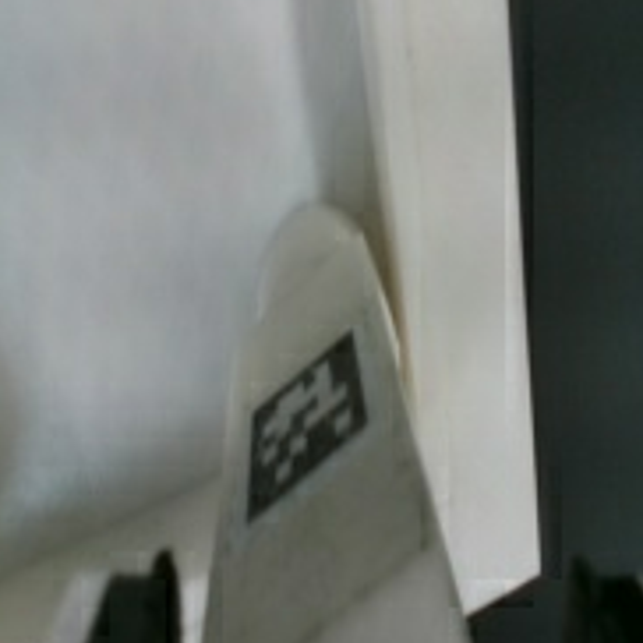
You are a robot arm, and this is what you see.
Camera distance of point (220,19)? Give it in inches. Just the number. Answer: 5.3
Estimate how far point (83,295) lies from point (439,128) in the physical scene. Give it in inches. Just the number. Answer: 3.6
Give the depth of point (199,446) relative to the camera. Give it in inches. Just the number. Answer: 6.2
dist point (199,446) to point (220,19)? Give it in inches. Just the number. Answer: 2.6
